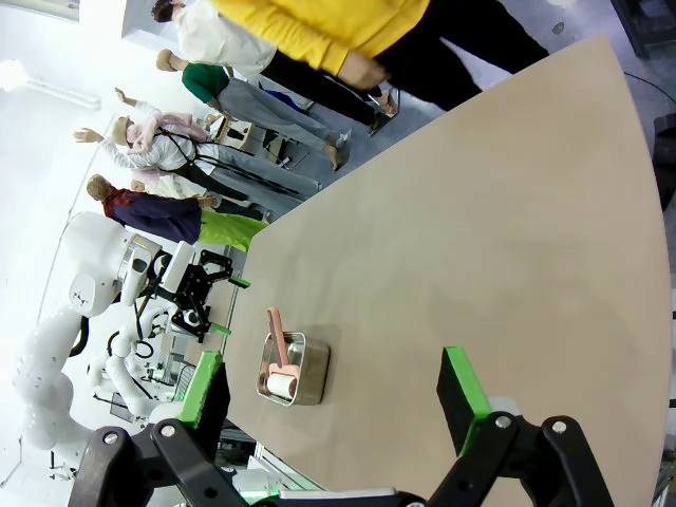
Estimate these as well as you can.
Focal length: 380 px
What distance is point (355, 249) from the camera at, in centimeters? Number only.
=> 68.1
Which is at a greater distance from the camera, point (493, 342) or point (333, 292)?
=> point (333, 292)
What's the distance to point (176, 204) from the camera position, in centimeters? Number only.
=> 211.4
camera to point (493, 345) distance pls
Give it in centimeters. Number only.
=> 37.3
